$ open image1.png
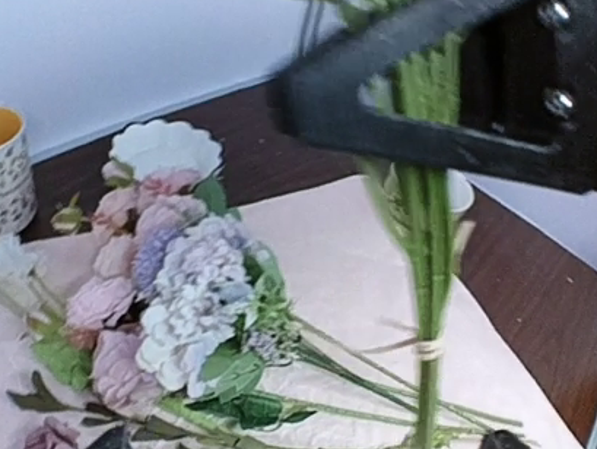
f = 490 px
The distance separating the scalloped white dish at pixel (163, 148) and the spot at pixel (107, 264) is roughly 0.227 m.
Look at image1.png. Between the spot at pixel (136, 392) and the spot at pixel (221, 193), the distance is 0.216 m.
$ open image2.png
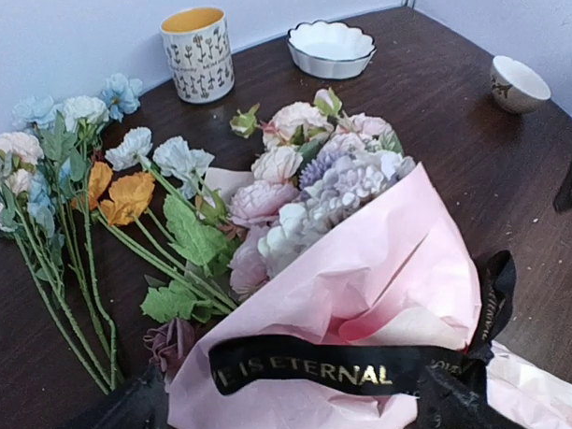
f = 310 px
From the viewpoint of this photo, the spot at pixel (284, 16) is 0.525 m away.
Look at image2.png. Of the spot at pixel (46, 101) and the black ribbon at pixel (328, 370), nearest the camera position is the black ribbon at pixel (328, 370).
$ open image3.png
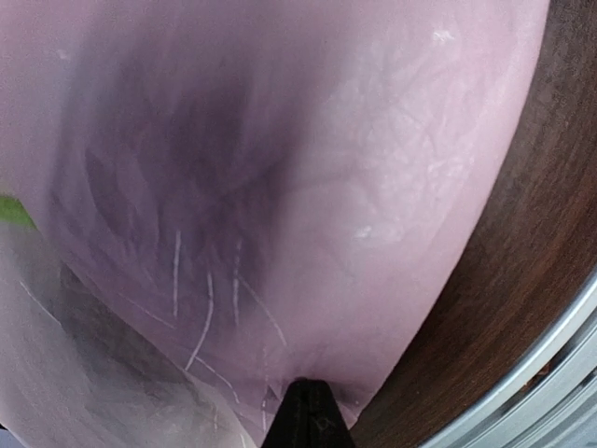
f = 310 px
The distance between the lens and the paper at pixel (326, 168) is 0.062 m.
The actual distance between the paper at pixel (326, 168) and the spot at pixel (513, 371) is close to 0.090 m.
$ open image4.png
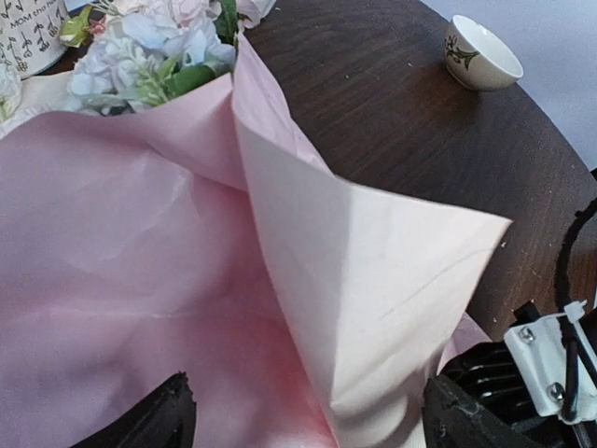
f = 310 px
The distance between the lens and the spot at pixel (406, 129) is 0.276 m.
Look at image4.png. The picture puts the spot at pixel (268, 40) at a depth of 0.278 m.
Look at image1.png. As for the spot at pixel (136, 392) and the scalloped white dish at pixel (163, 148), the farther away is the scalloped white dish at pixel (163, 148).
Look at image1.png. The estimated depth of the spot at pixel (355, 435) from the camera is 0.401 m.
